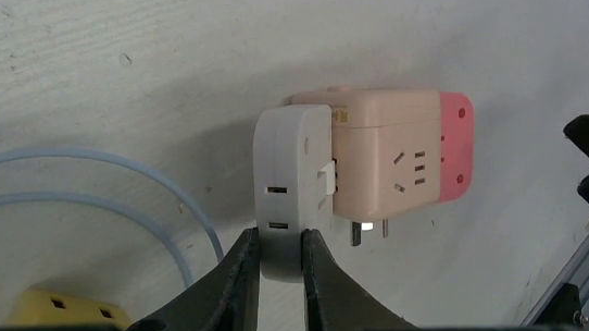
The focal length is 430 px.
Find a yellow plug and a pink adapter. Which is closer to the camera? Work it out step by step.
Yellow plug: at (62, 311), depth ≈ 14.5 cm
Pink adapter: at (455, 145), depth ≈ 22.6 cm
Depths: 14.5 < 22.6
Closer: yellow plug
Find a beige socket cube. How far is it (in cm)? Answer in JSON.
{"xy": [388, 161], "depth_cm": 18.4}
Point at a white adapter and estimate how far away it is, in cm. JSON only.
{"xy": [290, 167], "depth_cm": 14.0}
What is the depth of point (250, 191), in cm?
21.0
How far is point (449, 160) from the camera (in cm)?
22.3
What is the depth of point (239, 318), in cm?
8.1
